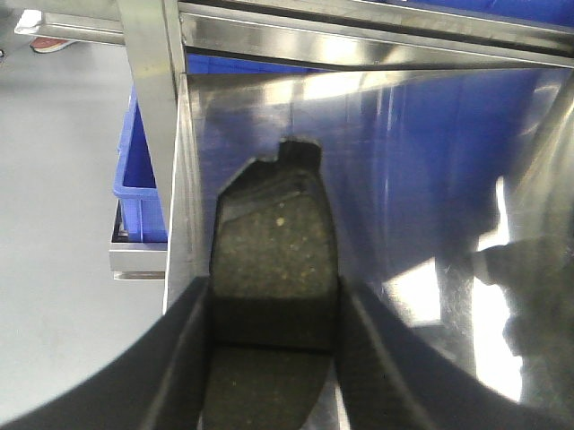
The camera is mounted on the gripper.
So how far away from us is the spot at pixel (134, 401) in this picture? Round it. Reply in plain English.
The camera is 0.06 m from the spot at pixel (134, 401).
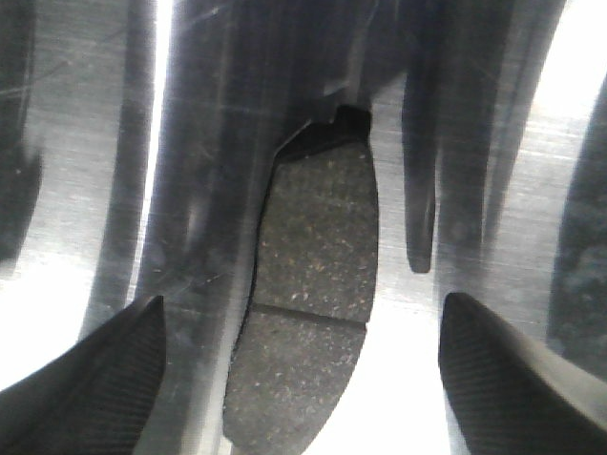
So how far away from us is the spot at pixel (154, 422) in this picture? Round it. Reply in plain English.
The camera is 0.17 m from the spot at pixel (154, 422).
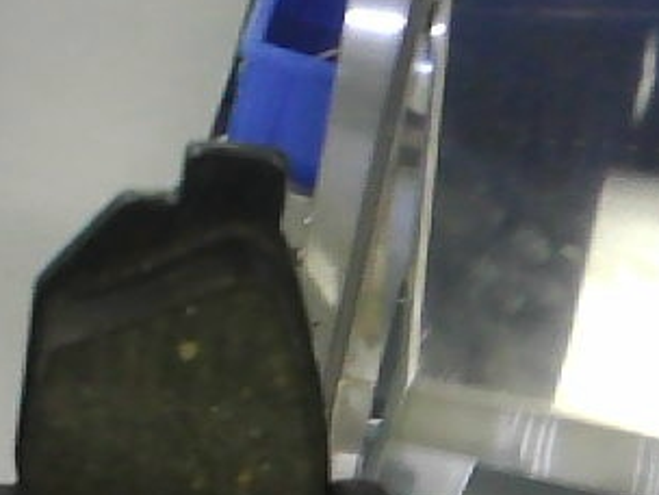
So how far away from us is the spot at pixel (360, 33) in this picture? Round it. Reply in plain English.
The camera is 0.84 m from the spot at pixel (360, 33).
